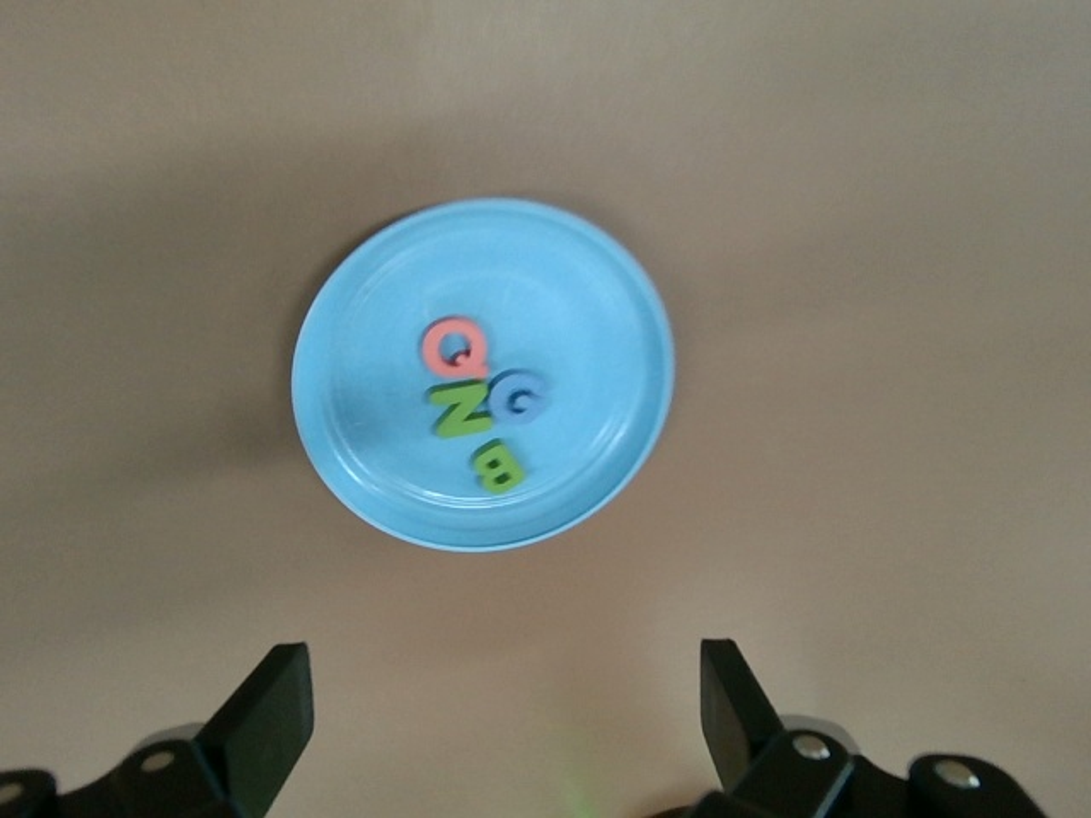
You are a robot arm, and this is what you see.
* **width (the blue plate at [542, 365]):** 0.195 metres
